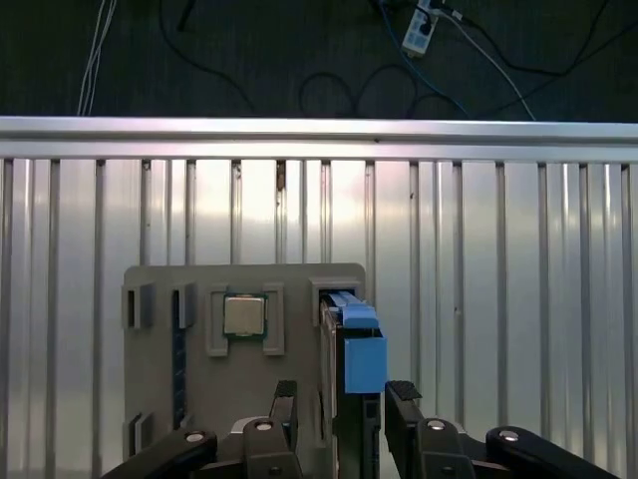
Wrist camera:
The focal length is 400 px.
Q: If the arm drove the camera straight at either of the disk or the small square chip at pixel (245,315) at the same speed, which would leave more time to stop before impact?
A: the small square chip
Q: With the photo rotated by one half turn, is the disk to the right or left of the small square chip at pixel (245,315)?
A: left
Q: From the camera's view, which of right or left makes the statement 'the small square chip at pixel (245,315) lies to the ___ of the disk' true?
A: left
